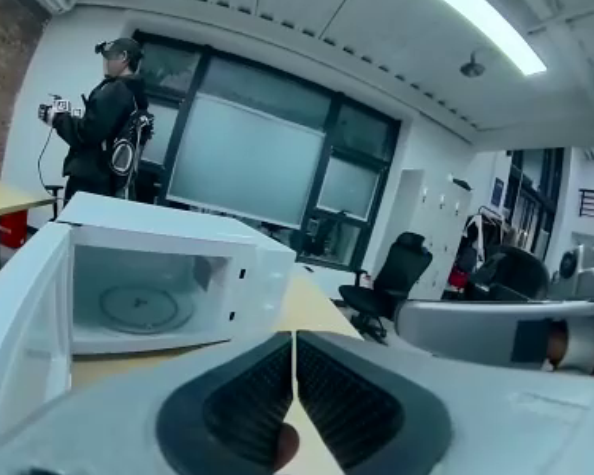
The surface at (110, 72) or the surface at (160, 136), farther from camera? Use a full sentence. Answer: Between the surface at (110, 72) and the surface at (160, 136), the object deeper in the scene is the surface at (160, 136).
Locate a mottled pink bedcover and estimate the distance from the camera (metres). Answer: This image doesn't seem to have a mottled pink bedcover in it.
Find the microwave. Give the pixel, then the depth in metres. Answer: (171, 284), 0.570m
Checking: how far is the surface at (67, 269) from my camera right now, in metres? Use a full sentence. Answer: The estimated depth of the surface at (67, 269) from the camera is 0.261m.
